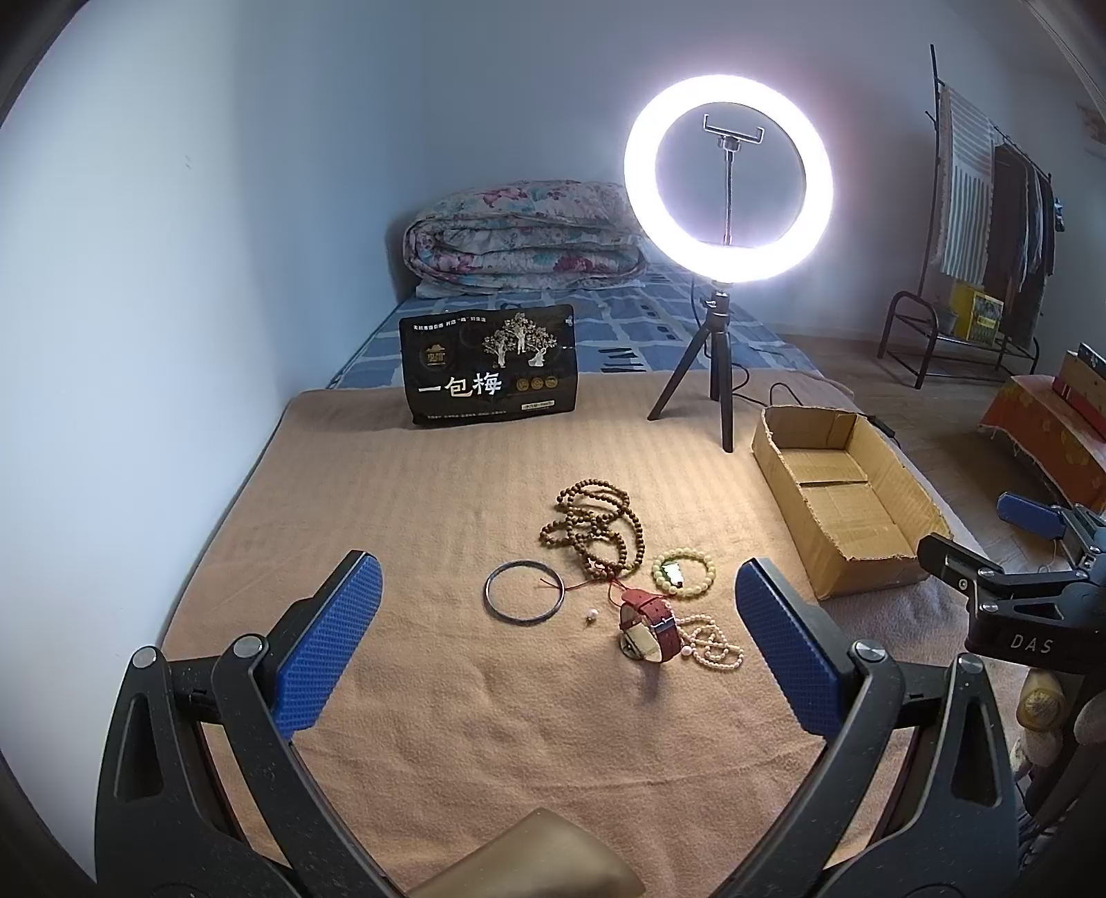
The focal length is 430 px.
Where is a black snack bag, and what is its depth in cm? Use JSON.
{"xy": [474, 366], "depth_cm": 56.1}
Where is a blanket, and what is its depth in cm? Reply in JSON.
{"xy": [527, 235], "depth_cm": 112.6}
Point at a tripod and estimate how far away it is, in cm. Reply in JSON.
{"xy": [716, 325], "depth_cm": 50.8}
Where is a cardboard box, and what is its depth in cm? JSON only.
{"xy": [858, 512], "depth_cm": 40.7}
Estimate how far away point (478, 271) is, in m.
1.156
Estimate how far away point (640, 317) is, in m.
1.012
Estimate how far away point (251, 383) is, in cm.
50.9
